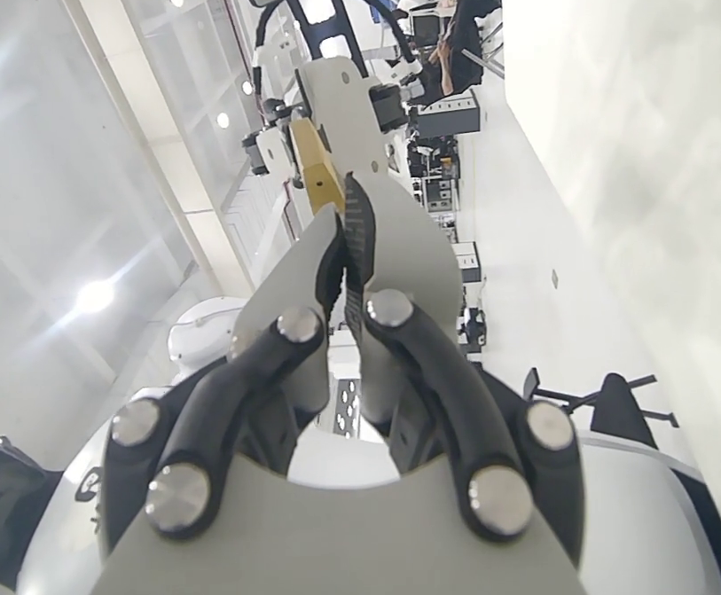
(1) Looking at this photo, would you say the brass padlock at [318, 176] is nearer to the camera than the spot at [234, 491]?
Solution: no
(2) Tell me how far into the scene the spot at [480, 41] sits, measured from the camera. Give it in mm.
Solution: 2431
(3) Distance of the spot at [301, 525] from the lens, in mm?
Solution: 65
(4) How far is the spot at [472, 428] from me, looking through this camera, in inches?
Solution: 3.0
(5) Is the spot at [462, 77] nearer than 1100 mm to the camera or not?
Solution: no
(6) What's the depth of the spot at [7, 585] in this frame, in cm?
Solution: 50.4
